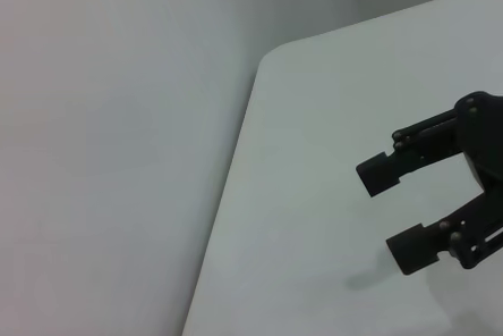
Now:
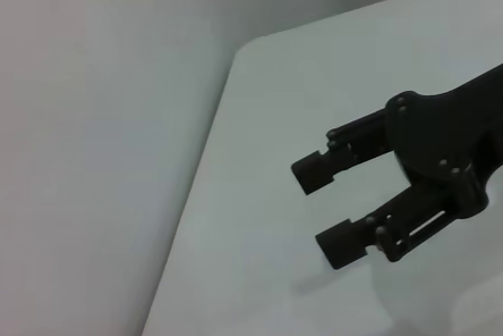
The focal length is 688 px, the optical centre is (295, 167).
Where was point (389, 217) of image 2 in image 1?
[463, 223]
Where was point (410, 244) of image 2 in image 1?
[486, 251]
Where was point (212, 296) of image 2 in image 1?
[256, 296]
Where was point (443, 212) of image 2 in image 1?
out of view
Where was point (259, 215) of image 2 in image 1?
[302, 213]
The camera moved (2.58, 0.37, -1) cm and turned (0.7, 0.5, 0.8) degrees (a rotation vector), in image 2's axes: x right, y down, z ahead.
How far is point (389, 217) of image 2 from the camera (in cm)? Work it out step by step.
Match in image 1: (463, 223)
Lens distortion: small
Corrected for the turn = (463, 223) rotated by (-0.7, -0.5, -0.8) degrees = (458, 229)
Disparity in x = 458 - 389 = 69 px
Pixels from centre = 458 - 295 = 163 px
Depth = (focal length * move right - pixels from centre * move ahead) / disparity = (688 * 2.58 - 163 * (-1)) / 69 = (1775.04 - (-163)) / 69 = 1938.04 / 69 = 28.1 cm
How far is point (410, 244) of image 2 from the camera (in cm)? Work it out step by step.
Match in image 1: (486, 251)
Lens distortion: small
Corrected for the turn = (486, 251) rotated by (-0.7, -0.5, -0.8) degrees = (481, 257)
Disparity in x = 481 - 410 = 71 px
Pixels from centre = 481 - 295 = 186 px
Depth = (focal length * move right - pixels from centre * move ahead) / disparity = (688 * 2.58 - 186 * (-1)) / 71 = (1775.04 - (-186)) / 71 = 1961.04 / 71 = 27.6 cm
